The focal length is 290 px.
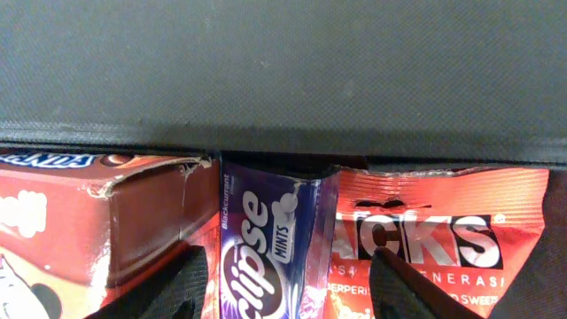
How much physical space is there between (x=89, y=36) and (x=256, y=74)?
4.4 cm

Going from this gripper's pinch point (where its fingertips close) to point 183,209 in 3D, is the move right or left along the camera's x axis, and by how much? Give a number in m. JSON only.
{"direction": "left", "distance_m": 0.028}

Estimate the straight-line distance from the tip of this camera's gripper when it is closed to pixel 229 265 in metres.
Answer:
0.02

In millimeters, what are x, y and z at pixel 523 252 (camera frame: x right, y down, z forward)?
(89, 35, 107)

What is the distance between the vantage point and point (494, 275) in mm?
104

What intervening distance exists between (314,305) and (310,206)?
40 mm

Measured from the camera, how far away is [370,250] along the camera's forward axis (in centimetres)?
10.9

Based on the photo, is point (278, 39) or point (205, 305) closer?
point (278, 39)

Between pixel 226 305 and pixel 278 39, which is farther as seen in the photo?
pixel 226 305

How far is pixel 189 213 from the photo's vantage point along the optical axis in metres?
0.08

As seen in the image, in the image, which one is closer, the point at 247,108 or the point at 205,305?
the point at 247,108

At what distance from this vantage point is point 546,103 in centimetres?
6.3

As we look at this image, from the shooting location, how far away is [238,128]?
0.214ft

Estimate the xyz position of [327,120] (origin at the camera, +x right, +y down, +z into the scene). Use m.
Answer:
(0.009, -0.009, 0.064)

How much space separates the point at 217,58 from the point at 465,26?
0.197ft

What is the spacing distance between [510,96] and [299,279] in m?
0.07

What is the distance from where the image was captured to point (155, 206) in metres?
0.07

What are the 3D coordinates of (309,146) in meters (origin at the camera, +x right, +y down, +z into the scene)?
(0.005, -0.003, 0.065)

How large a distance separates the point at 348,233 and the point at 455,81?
0.224 ft

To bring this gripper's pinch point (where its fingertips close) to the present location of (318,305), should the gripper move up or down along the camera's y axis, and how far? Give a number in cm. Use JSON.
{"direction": "down", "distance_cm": 1.7}

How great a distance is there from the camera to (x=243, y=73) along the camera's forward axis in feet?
0.22

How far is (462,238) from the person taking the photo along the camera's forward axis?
0.357 feet

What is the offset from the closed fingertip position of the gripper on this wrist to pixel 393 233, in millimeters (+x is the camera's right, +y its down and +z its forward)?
(43, -5, 16)

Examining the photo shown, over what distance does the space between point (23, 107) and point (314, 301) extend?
0.10 metres

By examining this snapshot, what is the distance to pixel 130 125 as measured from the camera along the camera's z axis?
0.07m
